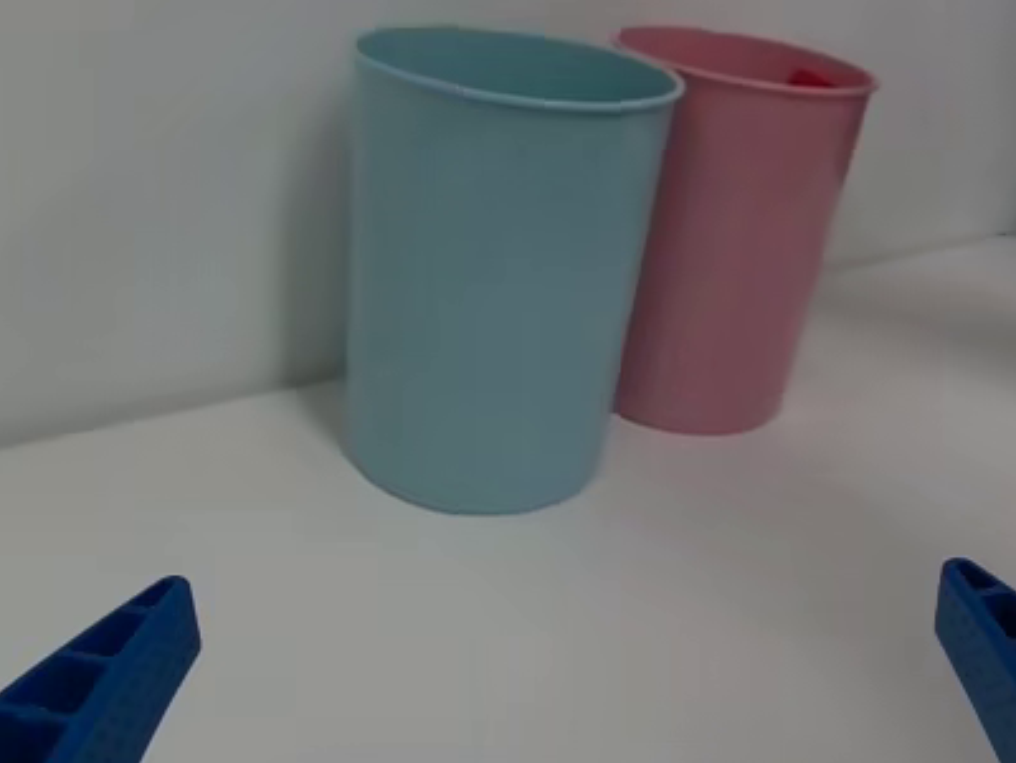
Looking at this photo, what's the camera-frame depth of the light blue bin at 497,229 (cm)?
44.1 cm

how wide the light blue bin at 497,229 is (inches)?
5.4 in

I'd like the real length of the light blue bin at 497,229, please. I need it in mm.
265 mm

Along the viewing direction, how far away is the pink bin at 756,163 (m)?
0.538 m

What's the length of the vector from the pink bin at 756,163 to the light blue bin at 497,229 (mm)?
169 mm

